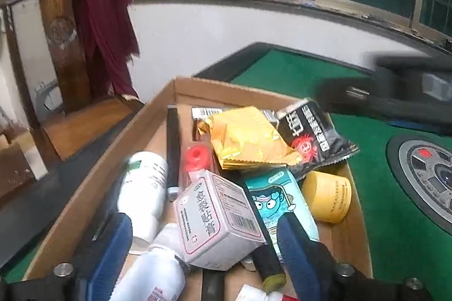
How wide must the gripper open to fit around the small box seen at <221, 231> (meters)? The small box seen at <221, 231>: about 0.043 m.
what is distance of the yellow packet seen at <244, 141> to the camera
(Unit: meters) Around 0.197 m.
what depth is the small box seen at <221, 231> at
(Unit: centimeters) That's 12.0 cm.
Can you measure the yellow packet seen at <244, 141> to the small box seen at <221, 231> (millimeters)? I get 92 mm.
